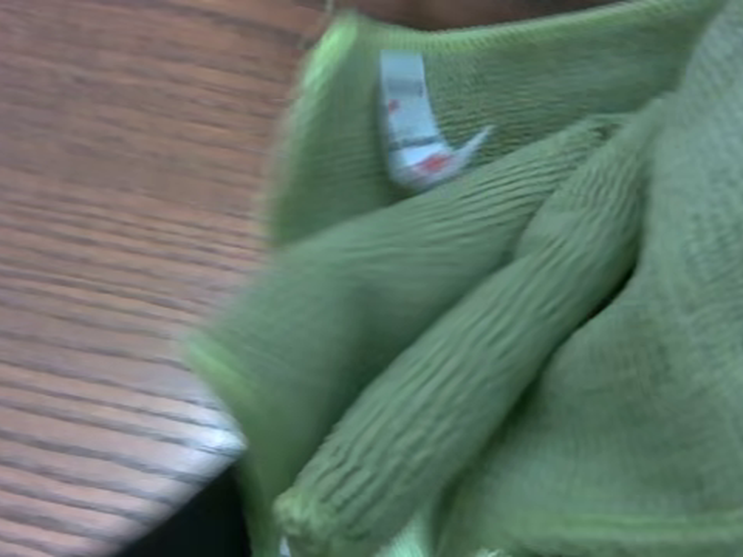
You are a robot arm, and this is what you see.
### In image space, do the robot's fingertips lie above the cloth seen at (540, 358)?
No.

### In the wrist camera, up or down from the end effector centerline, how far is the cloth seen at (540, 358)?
Up by 23 mm.

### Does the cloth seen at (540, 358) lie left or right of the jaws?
Right.

